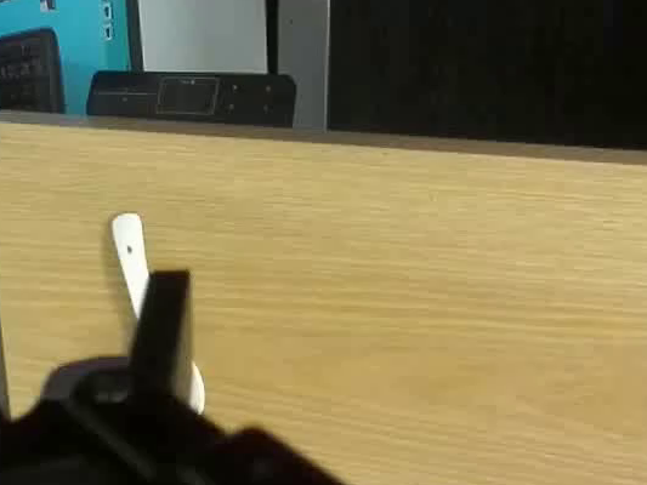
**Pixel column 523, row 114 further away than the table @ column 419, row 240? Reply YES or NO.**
YES

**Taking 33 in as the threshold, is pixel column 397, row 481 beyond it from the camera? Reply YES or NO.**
NO

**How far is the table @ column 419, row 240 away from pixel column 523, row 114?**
~29.8 in

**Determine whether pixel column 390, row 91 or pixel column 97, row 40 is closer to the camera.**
Pixel column 97, row 40, by the look of it.

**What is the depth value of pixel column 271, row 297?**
21.7 in.

